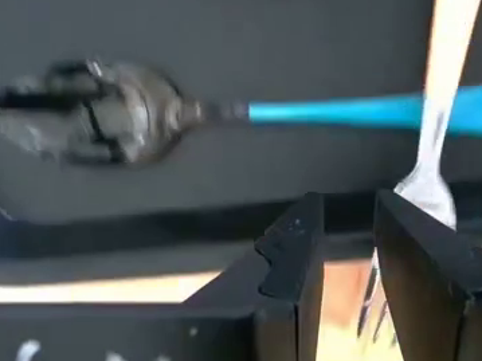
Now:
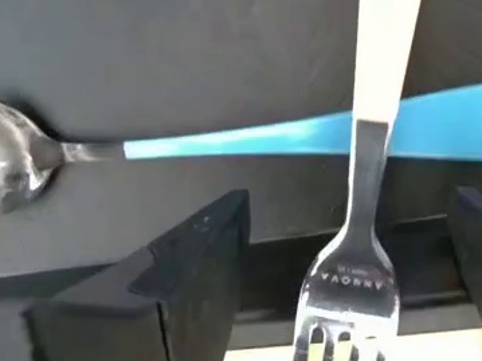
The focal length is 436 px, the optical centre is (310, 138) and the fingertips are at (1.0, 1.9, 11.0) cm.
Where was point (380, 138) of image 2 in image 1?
[443, 114]
